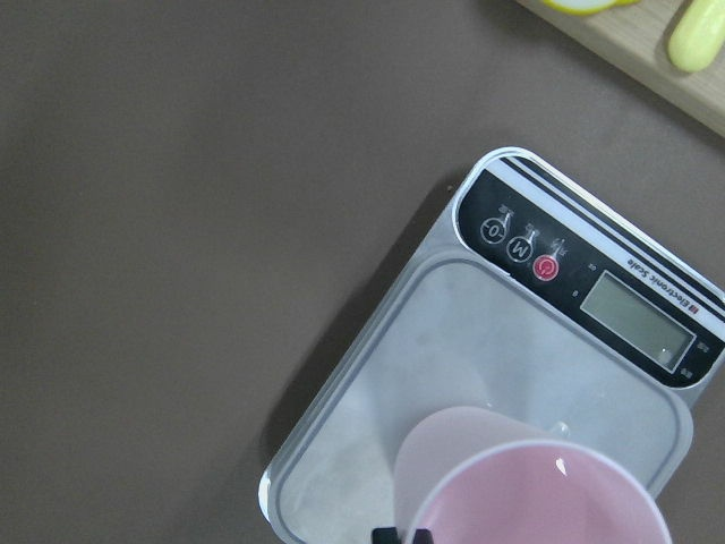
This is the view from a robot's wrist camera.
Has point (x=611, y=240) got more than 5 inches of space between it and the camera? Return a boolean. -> true
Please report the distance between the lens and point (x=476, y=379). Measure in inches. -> approx. 8.7 inches
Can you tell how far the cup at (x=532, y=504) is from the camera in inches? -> approx. 8.2 inches
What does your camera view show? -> A pink cup is on or just above a silver electronic scale with a black control panel, on a dark brownish-grey surface, with part of a wooden board holding yellowish items at the top right.
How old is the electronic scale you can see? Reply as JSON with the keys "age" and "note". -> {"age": null, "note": "The scale's age can't be told from the photo."}
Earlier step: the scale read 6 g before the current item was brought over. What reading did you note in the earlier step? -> 6 g
